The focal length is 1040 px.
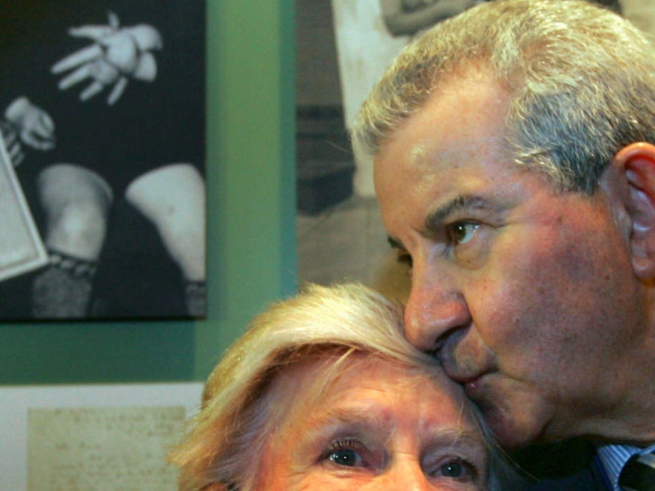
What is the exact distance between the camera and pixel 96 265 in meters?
2.20

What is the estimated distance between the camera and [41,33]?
228 centimetres

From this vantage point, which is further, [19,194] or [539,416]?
[19,194]

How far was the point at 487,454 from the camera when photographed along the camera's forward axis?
155cm

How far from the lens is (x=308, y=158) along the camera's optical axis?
220 centimetres

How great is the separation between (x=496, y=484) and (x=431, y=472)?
0.17 metres

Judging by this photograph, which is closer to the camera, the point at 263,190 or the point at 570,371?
the point at 570,371

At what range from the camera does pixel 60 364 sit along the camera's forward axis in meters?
2.23

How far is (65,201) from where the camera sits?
7.28 ft

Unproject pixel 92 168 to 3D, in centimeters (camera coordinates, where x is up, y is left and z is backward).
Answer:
(15, 47, -222)

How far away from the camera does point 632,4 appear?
2.16m

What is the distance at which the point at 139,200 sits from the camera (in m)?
2.21

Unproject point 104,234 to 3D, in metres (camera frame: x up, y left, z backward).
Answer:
(0.02, 0.44, -2.20)

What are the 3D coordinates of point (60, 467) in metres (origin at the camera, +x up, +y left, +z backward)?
(-0.45, 0.52, -2.19)

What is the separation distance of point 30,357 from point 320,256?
621mm

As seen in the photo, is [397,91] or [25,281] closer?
[397,91]

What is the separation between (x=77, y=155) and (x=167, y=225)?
23 centimetres

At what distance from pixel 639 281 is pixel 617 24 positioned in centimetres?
43

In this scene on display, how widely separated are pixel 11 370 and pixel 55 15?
0.73 m

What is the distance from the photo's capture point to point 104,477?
2181mm

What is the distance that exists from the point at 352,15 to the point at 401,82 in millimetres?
655
